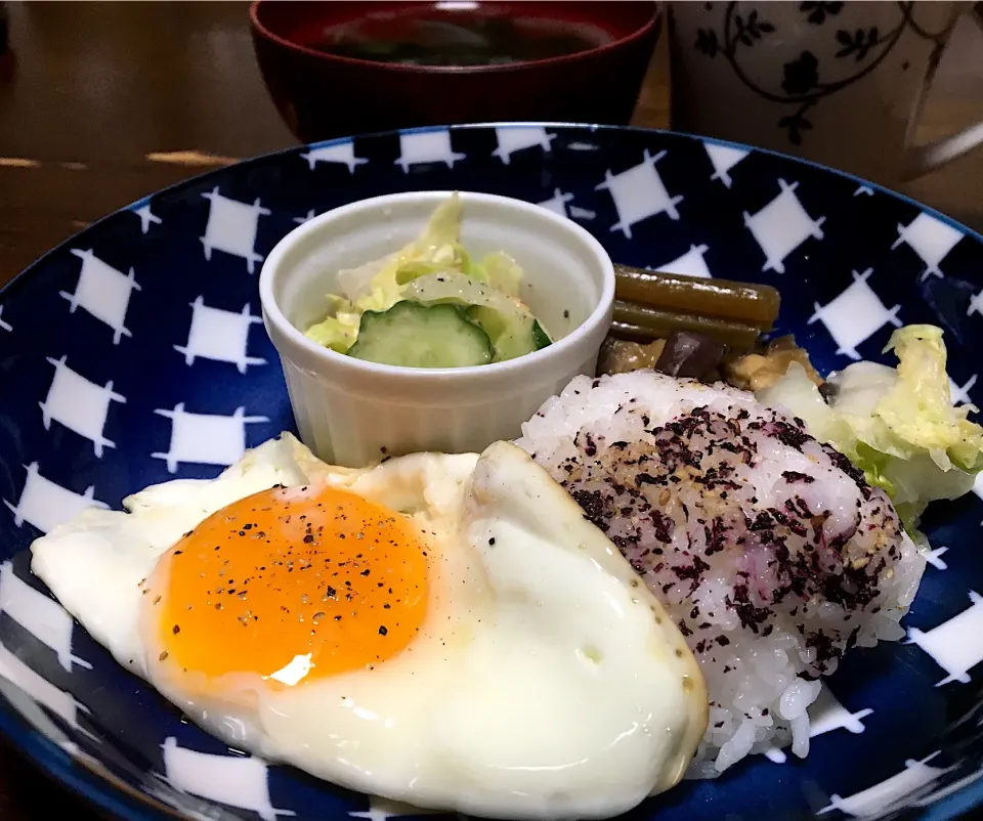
Q1. how wide would u say the white ceramic ramekin seen at (413, 394) is
No need to be exact.
A1. About 7 centimeters.

Q2. I'd like the distance from the camera to the yukari rice seen at (735, 539). No need to be exact.
A2. About 23 centimeters.

Q3. How long is the fried egg, as best you can tell? No need to be exact.
A3. About 11 centimeters.

Q4. How far away from the viewer does the white ceramic ramekin seen at (413, 394) sit? No need to be exact.
A4. About 26 centimeters.

